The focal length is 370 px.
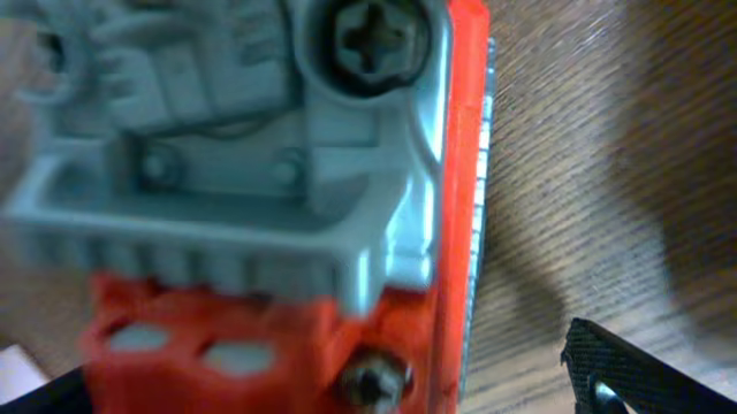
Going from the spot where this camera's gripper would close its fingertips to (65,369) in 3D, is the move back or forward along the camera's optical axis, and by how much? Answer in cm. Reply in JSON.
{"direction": "forward", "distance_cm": 7.4}

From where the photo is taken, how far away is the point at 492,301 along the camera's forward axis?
10.5cm

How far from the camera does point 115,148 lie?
0.166 ft

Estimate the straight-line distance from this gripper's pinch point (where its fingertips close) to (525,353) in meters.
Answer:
0.049

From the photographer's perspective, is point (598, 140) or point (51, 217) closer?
point (51, 217)

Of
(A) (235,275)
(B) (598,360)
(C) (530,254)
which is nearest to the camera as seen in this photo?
(A) (235,275)

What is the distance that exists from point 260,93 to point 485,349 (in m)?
0.097

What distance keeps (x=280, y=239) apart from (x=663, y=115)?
87mm

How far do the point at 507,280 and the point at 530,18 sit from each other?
0.212 ft

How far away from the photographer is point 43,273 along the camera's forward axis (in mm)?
151

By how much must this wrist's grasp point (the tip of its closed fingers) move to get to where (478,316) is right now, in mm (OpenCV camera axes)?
(33, -3, 12)

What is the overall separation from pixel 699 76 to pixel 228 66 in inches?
3.64

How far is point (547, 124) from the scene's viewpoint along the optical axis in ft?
0.286

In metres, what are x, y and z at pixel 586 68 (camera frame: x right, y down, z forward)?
(0.049, -0.030, 0.082)

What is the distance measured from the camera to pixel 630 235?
9.0cm

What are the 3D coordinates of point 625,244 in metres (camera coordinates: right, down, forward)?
(0.064, 0.010, 0.091)

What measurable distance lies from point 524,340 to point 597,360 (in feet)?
0.101

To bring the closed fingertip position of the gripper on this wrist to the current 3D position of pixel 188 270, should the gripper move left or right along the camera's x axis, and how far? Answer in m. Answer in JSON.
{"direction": "left", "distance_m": 0.021}

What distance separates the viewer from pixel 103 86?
50mm

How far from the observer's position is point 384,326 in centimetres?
5.3

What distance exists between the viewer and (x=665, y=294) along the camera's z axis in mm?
92

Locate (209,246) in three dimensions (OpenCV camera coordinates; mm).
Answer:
(-18, 5, 44)

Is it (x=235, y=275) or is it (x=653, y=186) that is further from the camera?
(x=653, y=186)

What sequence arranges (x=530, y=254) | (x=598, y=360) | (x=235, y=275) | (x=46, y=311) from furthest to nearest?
1. (x=46, y=311)
2. (x=530, y=254)
3. (x=598, y=360)
4. (x=235, y=275)

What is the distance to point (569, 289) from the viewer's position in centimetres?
9.8

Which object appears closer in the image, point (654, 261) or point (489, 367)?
point (654, 261)
